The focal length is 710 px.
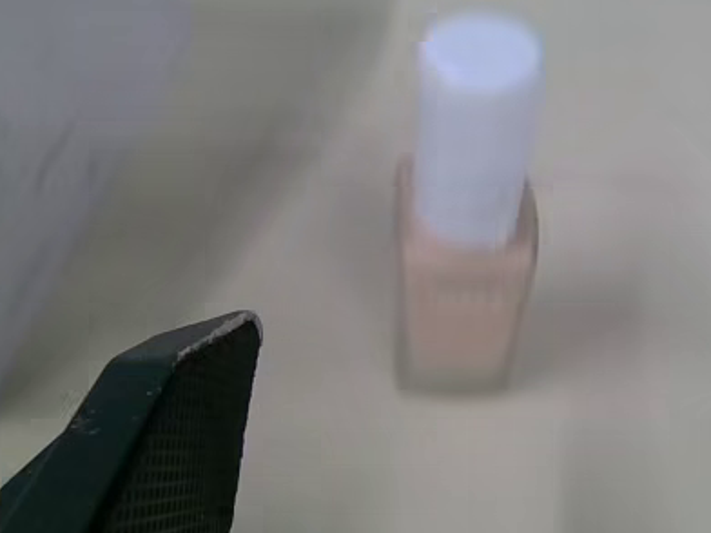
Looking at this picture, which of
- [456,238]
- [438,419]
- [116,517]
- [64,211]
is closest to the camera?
[116,517]

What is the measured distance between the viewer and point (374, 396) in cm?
19.9

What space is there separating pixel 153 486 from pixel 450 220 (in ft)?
0.311

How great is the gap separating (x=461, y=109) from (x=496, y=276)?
0.045 meters

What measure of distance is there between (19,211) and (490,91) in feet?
0.498

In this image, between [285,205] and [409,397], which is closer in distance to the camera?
[409,397]

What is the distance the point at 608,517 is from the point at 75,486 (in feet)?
0.483

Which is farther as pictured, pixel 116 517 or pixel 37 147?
pixel 37 147

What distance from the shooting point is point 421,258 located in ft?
0.514

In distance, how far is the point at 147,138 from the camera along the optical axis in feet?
0.899

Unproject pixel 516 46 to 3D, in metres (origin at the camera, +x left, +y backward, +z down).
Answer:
(-0.029, -0.125, -0.040)

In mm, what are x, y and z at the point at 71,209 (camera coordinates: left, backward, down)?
(91, -243, -19)

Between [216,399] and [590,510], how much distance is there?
0.125 m

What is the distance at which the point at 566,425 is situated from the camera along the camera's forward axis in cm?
18.9

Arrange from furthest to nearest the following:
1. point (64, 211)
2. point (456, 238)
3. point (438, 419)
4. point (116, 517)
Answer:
1. point (64, 211)
2. point (438, 419)
3. point (456, 238)
4. point (116, 517)

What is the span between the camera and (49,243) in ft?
0.763

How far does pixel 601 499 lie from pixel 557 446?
0.018m

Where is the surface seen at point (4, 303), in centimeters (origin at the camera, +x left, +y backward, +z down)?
(9.9, -21.4, 1.0)

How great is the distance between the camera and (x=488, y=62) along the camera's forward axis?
12.4 cm

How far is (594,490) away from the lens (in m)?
0.177

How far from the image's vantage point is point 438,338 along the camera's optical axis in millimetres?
179

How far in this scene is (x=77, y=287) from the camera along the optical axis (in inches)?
9.20

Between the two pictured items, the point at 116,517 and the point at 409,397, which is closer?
the point at 116,517
